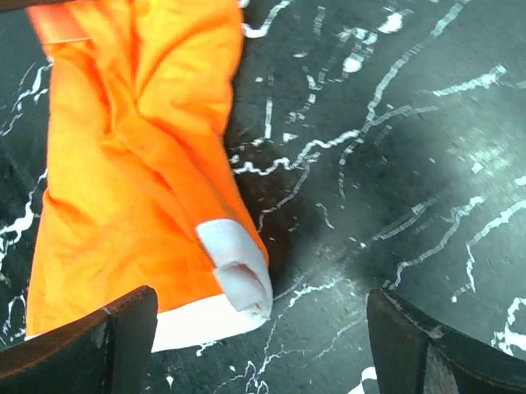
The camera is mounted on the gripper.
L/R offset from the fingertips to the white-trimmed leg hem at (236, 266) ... 0.9 centimeters left.
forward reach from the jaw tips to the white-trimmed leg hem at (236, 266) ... 1.5 centimeters.
